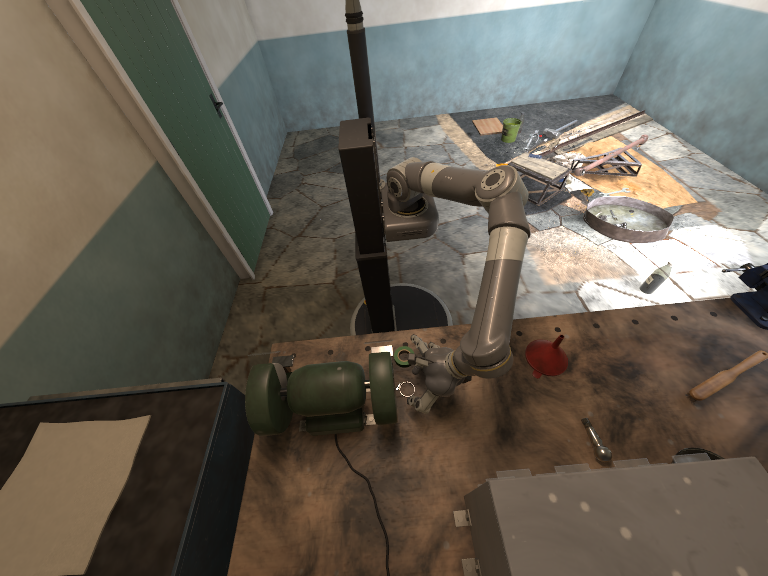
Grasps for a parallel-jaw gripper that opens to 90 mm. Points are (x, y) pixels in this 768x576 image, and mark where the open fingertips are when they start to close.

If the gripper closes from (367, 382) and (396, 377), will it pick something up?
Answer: Yes

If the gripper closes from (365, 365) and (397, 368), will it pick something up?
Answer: Yes

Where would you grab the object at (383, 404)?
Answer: [[366, 385], [397, 382]]

